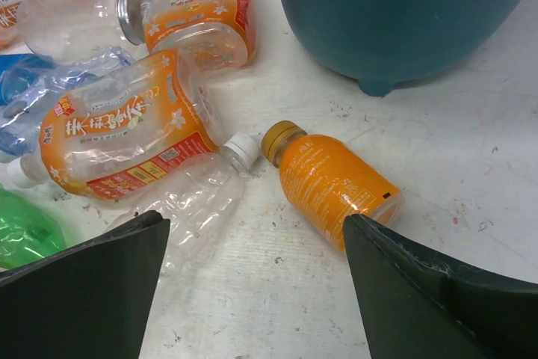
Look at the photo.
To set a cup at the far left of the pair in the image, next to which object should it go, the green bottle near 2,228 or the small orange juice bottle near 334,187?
the green bottle

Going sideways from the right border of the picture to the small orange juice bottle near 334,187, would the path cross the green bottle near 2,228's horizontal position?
no

